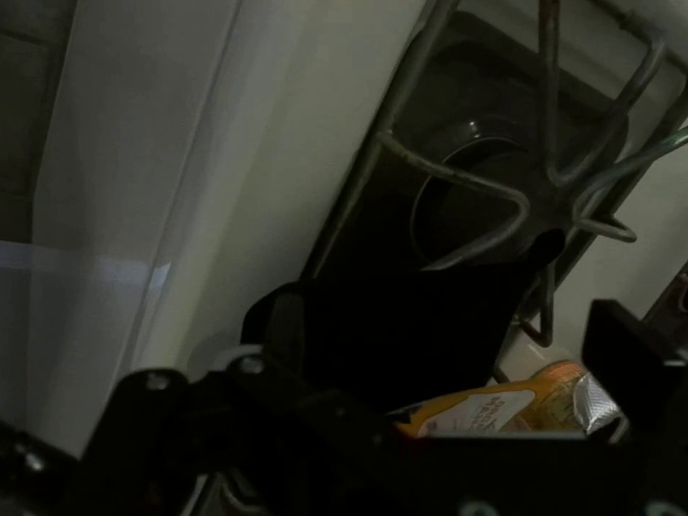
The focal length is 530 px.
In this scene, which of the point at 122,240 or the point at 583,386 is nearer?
the point at 122,240

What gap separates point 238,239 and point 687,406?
201 millimetres

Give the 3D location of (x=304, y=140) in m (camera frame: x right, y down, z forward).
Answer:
(-0.018, -0.055, 0.246)

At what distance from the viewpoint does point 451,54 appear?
0.259 metres

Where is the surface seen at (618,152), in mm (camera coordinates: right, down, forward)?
(177, -68, 341)

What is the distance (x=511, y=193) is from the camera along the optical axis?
0.272 m

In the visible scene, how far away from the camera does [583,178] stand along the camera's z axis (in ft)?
1.004

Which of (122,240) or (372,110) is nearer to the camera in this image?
(372,110)

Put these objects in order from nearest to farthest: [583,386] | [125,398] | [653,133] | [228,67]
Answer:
1. [125,398]
2. [228,67]
3. [653,133]
4. [583,386]

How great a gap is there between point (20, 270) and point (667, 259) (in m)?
1.083

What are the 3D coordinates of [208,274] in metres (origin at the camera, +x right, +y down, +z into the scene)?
(-0.066, 0.008, 0.258)

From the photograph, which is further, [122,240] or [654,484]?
[122,240]

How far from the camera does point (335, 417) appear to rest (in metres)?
0.091

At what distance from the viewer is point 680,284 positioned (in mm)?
495

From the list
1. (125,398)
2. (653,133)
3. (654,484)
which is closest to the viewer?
(654,484)

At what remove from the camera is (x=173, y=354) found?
0.904ft

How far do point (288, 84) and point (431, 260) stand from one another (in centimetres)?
14.0

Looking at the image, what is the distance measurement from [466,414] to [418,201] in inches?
6.08

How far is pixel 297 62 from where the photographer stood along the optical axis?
222 mm

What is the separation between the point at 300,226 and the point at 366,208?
0.036 meters

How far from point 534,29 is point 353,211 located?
0.131 metres

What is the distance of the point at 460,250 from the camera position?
292mm

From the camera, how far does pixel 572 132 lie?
31.6cm
